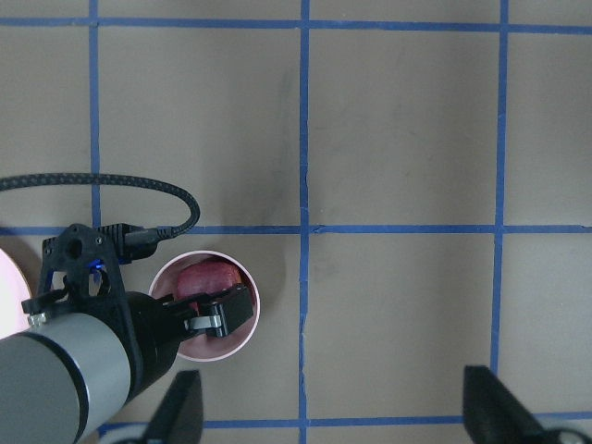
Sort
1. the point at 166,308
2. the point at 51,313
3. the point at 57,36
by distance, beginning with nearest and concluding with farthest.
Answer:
the point at 51,313
the point at 166,308
the point at 57,36

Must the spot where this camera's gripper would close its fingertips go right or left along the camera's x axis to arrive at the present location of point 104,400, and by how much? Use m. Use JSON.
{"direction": "left", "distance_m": 0.122}

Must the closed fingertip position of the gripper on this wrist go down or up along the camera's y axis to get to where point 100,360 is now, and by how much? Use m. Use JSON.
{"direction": "down", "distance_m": 0.021}

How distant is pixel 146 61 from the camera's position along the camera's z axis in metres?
0.49

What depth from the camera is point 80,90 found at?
487 millimetres

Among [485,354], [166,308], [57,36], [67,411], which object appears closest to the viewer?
[67,411]

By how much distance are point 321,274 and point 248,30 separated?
0.965 feet

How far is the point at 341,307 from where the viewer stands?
51.2cm

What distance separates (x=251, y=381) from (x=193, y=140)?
0.962ft

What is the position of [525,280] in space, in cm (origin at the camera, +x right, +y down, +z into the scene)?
(27.6, 6.9, 51.9)

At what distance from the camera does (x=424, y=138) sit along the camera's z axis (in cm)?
50.4

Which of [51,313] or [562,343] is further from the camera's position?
[562,343]

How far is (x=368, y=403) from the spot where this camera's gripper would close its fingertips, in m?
0.40

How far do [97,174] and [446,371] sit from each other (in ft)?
1.55

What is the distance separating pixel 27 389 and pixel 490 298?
48.0cm

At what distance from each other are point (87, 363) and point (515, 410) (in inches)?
8.48

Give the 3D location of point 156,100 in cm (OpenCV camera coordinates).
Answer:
(-16.1, -14.1, 49.1)

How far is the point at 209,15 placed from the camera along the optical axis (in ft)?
1.60

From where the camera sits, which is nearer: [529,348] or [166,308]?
[166,308]

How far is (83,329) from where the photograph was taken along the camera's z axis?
0.25m

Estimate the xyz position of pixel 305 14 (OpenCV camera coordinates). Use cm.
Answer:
(1.0, -23.9, 49.1)

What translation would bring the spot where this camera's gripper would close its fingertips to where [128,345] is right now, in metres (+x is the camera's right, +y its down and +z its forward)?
(-0.118, 0.019, 0.108)

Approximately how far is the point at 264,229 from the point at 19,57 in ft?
1.11

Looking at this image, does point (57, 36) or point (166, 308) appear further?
point (57, 36)

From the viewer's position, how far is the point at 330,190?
0.50 meters

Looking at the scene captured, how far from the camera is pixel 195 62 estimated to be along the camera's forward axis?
1.607 feet

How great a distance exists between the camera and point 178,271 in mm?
466
